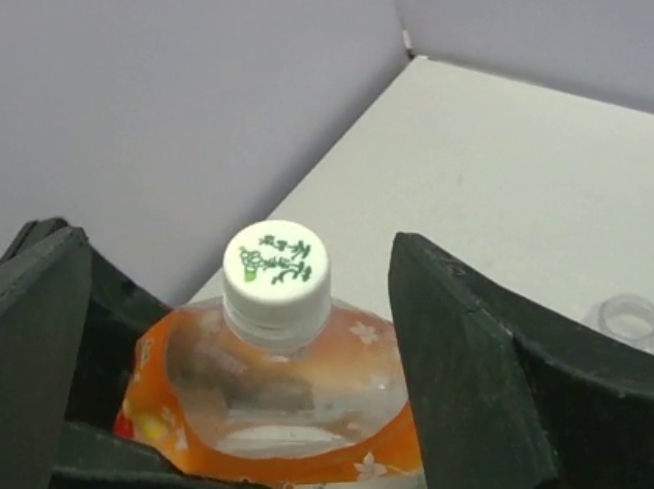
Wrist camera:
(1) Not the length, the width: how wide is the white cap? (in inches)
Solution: Roughly 1.1 inches.
